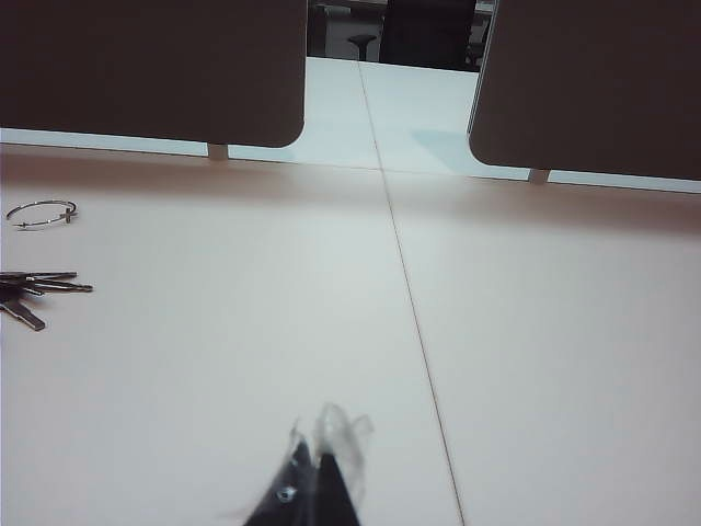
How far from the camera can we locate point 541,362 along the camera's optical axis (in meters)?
0.344

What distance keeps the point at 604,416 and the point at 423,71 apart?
1.061 m

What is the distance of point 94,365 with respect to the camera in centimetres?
30.5

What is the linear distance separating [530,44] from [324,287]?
35.6cm

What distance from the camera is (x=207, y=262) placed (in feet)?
1.353

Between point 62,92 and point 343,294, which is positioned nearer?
point 343,294

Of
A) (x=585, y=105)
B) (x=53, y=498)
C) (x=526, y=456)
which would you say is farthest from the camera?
(x=585, y=105)

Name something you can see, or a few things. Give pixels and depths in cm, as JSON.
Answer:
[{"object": "earring", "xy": [69, 216], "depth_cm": 45.5}]

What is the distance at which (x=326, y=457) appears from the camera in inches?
10.39

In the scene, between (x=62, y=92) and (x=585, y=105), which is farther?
(x=585, y=105)

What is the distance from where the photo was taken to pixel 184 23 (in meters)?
0.492

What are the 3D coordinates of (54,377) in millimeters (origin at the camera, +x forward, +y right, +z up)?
(294, -179, -67)

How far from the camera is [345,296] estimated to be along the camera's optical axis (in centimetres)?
38.8

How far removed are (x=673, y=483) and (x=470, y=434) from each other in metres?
0.110

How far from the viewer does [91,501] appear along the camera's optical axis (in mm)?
232

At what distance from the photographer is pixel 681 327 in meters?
0.396

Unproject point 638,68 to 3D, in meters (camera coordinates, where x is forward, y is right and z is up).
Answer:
(0.549, 0.306, 0.215)

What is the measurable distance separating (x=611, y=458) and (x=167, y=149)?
1.862ft
